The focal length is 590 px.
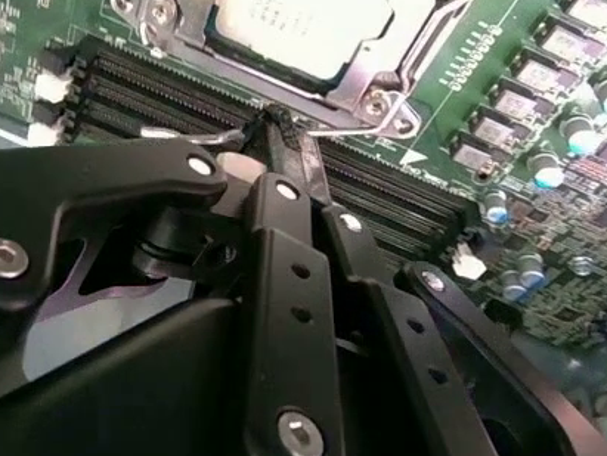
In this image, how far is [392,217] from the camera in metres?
0.213

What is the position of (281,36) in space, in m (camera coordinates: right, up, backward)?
(-0.006, 0.055, -0.165)

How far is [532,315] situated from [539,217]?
51mm

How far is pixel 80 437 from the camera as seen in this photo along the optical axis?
2.39 inches

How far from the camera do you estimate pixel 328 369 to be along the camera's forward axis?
7.9 centimetres

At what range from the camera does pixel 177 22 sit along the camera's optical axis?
0.551ft

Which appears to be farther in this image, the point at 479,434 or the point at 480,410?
the point at 480,410

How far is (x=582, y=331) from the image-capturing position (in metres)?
0.244

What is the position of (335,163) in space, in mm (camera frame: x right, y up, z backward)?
(11, 22, -200)

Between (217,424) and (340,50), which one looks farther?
(340,50)

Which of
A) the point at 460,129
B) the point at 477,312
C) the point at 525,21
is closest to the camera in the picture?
the point at 477,312

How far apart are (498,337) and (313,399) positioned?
6.0cm

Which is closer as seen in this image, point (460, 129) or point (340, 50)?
point (340, 50)

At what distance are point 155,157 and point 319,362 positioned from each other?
0.175ft

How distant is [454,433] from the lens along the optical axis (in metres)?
0.080

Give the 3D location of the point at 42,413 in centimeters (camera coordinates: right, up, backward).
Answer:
(-2.8, -2.0, -6.0)

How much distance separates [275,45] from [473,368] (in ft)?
0.338

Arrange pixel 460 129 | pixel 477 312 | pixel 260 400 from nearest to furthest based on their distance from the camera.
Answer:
pixel 260 400, pixel 477 312, pixel 460 129

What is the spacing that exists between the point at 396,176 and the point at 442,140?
0.019 m

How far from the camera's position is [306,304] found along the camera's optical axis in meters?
0.089

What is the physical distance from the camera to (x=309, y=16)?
0.526 feet

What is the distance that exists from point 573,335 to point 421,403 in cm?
18.7

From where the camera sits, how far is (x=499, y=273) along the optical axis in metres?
0.228
